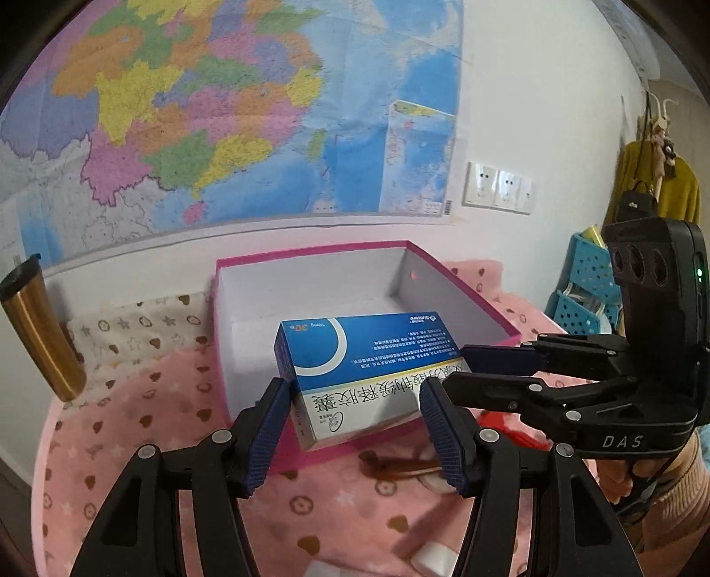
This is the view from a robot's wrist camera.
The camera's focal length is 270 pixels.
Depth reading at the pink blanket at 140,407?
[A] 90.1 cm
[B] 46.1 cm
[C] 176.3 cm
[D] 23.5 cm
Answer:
[D]
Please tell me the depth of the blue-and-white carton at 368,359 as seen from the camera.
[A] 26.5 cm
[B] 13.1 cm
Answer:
[B]
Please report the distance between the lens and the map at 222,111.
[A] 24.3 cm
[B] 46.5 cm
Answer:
[A]
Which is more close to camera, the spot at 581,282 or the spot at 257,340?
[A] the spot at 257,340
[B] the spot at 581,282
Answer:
[A]
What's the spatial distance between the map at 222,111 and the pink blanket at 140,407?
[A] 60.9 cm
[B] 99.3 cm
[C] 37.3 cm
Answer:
[C]
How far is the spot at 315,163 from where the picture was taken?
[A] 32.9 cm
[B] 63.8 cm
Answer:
[A]
